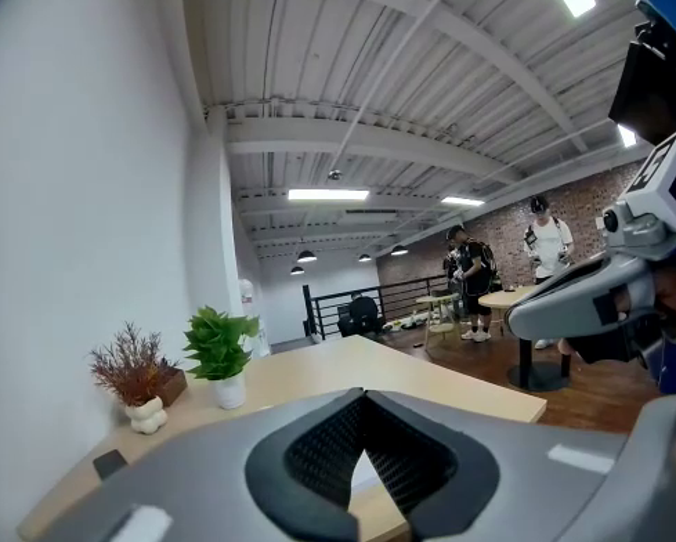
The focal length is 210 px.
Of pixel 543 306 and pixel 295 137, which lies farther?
pixel 295 137

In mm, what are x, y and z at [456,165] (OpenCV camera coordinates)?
(1748, -1636, 2667)

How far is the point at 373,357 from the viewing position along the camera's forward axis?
741mm

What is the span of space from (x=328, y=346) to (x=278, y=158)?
9.063 ft

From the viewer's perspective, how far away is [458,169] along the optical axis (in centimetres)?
279.6

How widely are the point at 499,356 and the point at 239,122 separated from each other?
3.79m

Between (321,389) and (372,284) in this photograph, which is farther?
(372,284)

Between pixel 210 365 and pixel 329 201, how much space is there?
12.621 ft

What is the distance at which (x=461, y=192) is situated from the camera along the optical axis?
13.955 ft

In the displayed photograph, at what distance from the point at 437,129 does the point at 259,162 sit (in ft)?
8.29

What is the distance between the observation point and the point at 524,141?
2374 millimetres

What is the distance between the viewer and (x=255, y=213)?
12.414 feet

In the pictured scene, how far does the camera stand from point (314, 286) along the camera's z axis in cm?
527.0

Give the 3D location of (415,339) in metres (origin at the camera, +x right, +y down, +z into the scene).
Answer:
(1.268, 1.128, 3.144)

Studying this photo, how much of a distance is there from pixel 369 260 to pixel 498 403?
501.3cm

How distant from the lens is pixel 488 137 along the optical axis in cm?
244.6

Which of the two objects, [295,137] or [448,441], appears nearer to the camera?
[448,441]

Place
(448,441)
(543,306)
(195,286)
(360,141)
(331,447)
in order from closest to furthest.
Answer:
(448,441) < (331,447) < (543,306) < (195,286) < (360,141)

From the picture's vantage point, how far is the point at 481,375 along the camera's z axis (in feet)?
5.04

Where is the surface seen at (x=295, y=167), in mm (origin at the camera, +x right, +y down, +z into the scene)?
(-677, -1595, 3060)

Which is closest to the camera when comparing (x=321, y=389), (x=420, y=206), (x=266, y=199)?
(x=321, y=389)

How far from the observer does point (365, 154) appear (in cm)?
238.4

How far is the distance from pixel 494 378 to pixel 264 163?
380.6 cm
